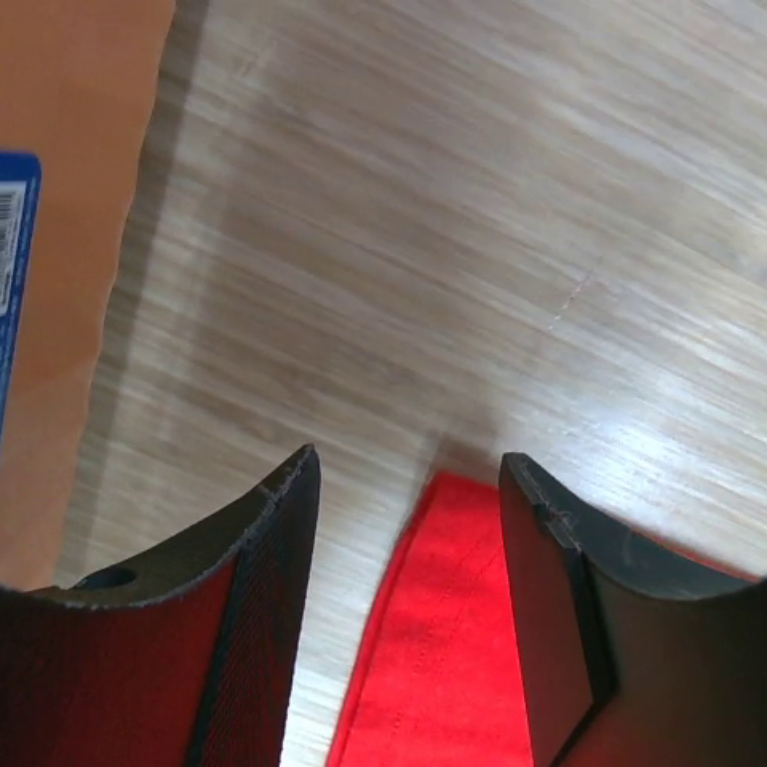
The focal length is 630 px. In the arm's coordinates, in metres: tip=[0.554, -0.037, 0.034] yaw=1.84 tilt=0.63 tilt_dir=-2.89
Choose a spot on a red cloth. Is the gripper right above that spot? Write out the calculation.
Red cloth: pixel (435, 691)
Going straight down, the gripper lands at: (413, 441)
Gap right in the image ≈ 0.006 m
Gap up in the image ≈ -0.080 m
Image right, in the arm's axes = (cos(yaw), sin(yaw)) = (cos(1.84), sin(1.84)) = (-0.266, 0.964)
Image up, in the arm's axes = (-sin(yaw), cos(yaw)) = (-0.964, -0.266)
Move = gap right · image right + gap up · image up = 0.006 · (-0.266, 0.964) + (-0.080) · (-0.964, -0.266) = (0.076, 0.027) m
New position = tip + move = (0.554, -0.037) + (0.076, 0.027) = (0.630, -0.010) m
Length of the move = √(0.076² + 0.027²) = 0.081 m
Lined up (within 0.02 m)? 0.081 ≥ 0.02, so no
